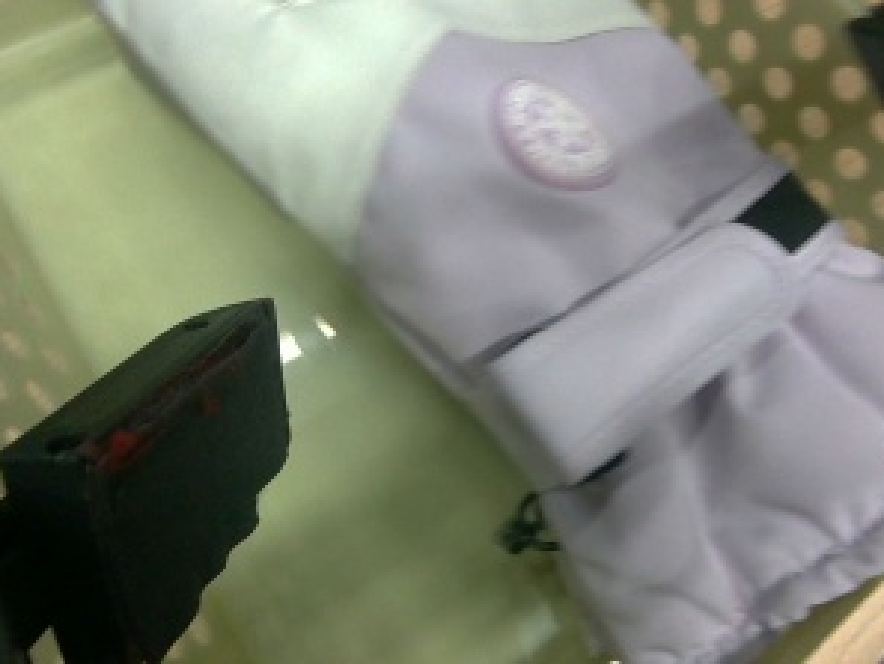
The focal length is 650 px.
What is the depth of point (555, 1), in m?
0.160
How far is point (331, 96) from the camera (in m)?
0.135
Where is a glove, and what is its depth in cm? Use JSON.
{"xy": [444, 90], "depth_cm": 13.5}
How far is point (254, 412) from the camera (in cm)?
7.6
